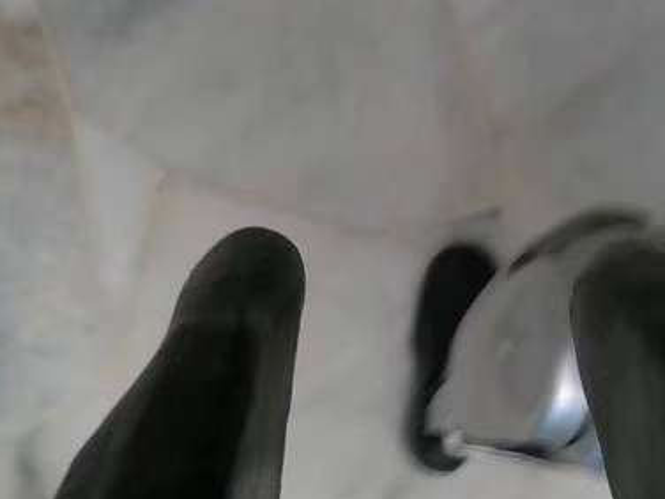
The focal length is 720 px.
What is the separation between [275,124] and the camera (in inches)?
23.23

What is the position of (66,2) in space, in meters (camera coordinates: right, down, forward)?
(-0.207, -0.193, 0.581)

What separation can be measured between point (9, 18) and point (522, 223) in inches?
17.35

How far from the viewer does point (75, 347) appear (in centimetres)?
61.1

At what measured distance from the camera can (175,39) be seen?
1.915 feet

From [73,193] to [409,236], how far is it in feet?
0.897

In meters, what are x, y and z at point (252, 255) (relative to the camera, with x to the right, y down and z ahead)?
(-0.011, 0.001, 0.097)

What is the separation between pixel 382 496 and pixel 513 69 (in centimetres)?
37.7

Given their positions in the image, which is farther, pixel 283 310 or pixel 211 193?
pixel 211 193

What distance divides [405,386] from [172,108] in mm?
297

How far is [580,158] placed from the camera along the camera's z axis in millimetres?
595

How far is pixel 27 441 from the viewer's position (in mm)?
619

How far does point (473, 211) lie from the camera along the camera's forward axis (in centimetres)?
59.8

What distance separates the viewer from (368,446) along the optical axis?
0.613m

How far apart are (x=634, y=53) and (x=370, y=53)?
221 mm

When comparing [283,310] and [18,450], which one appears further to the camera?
[18,450]

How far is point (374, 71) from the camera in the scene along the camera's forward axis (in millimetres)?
586

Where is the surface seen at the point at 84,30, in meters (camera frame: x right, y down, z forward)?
(-0.194, -0.171, 0.583)

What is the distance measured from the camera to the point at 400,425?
611mm

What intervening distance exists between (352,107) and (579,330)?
50.7cm

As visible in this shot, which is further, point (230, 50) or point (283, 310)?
point (230, 50)
